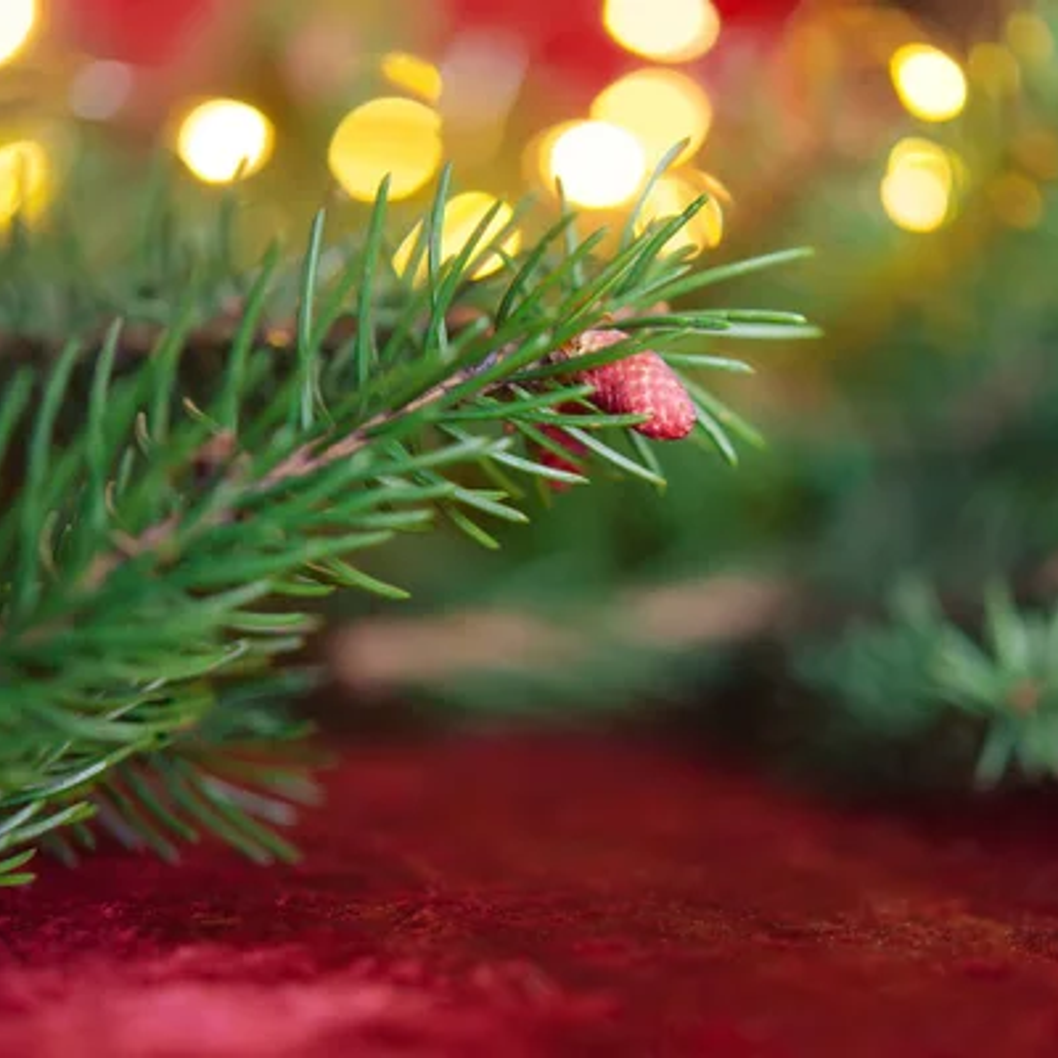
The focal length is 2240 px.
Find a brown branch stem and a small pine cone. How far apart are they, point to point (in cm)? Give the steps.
Brown branch stem: pixel (104, 564), depth ≈ 29.7 cm
Small pine cone: pixel (638, 387), depth ≈ 32.3 cm
Difference in the image plane ≈ 7.6 cm
Depth difference = 32.3 − 29.7 = 2.6 cm
Distance = √(difference in the image plane² + depth difference²) = √(7.6² + 2.6²) = 8.0 cm
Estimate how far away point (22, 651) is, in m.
0.289
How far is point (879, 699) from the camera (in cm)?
44.3
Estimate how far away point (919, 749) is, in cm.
44.2
